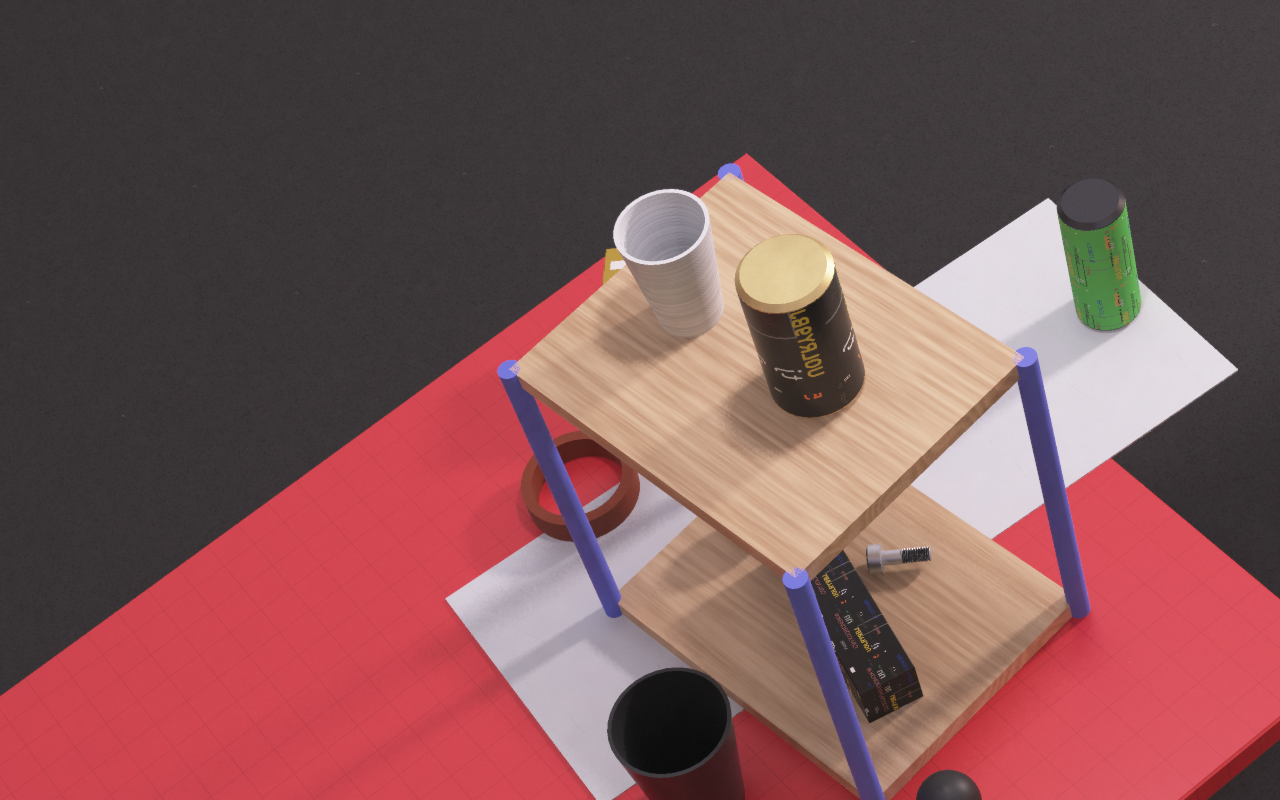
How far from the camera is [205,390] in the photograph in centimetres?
336.7

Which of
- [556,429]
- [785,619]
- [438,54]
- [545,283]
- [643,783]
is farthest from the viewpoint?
[438,54]

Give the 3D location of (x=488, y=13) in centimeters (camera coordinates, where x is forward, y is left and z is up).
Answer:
(364.2, 19.1, 48.8)

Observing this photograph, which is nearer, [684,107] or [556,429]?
[556,429]

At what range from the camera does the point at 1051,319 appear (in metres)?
2.343

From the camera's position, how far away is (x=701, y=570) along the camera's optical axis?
2.255 meters

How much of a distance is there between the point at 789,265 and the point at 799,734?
43.6 centimetres

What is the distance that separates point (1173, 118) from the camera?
3267mm

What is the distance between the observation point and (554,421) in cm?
240.5

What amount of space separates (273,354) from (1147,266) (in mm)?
1014

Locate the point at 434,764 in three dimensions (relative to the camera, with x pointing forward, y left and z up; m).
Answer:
(2.226, 0.159, -0.282)

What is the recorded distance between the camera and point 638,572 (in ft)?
7.443

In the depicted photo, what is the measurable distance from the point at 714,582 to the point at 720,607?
0.024 meters

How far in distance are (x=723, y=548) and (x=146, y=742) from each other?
0.488m

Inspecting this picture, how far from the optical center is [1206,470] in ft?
9.739

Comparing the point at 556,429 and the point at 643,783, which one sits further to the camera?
the point at 556,429

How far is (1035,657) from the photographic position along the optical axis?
2.156 metres

